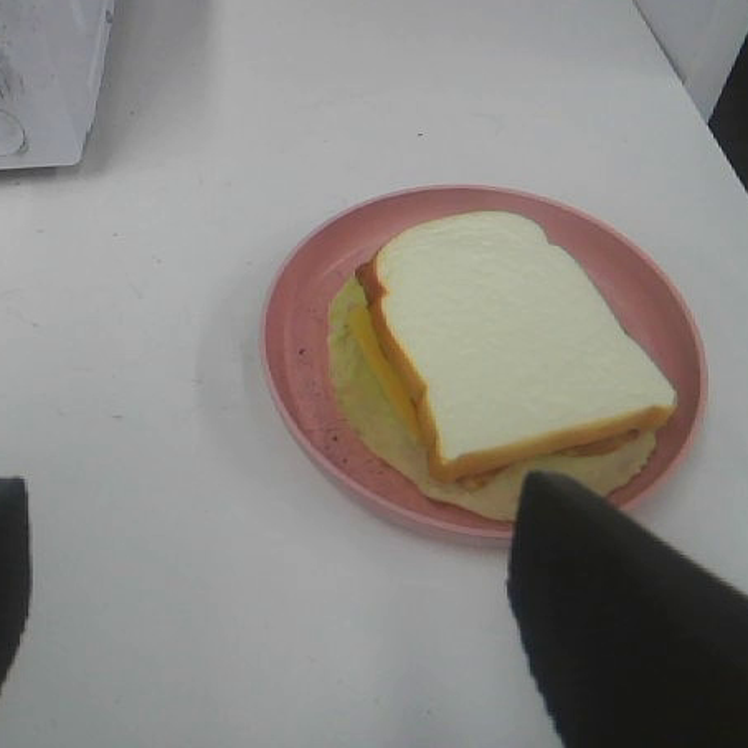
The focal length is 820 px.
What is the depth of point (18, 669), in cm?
34.2
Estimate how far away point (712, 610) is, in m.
0.08
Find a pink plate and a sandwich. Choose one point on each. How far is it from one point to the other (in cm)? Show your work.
Pink plate: pixel (651, 309), depth ≈ 41.9 cm
Sandwich: pixel (486, 367), depth ≈ 36.9 cm
Difference in the image plane ≈ 9.9 cm
Depth difference = 41.9 − 36.9 = 5.0 cm
Distance = √(difference in the image plane² + depth difference²) = √(9.9² + 5.0²) = 11.1 cm
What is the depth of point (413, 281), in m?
0.40
